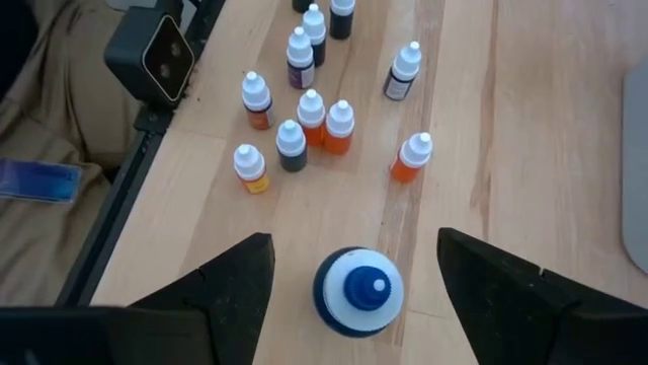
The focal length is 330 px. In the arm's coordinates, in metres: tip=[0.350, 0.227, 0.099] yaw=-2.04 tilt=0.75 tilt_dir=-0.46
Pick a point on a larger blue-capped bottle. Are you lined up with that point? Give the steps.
Larger blue-capped bottle: at (359, 291)
Where the gripper would land if lowered straight down: (355, 244)
Gap right in the image ≈ 0.001 m
Gap up in the image ≈ -0.016 m
Image right, in the arm's axes = (cos(yaw), sin(yaw)) = (cos(-2.04), sin(-2.04)) = (-0.452, -0.892)
Image up, in the arm's axes = (-sin(yaw), cos(yaw)) = (0.892, -0.452)
Move = gap right × image right + gap up × image up = 0.001 × (-0.452, -0.892) + (-0.016) × (0.892, -0.452) = (-0.015, 0.006) m
Target = tip + move = (0.350, 0.227) + (-0.015, 0.006) = (0.335, 0.233) m
Length of the move = √((-0.015)² + 0.006²) = 0.016 m
Lined up (within 0.02 m)? 0.016 < 0.02, so yes
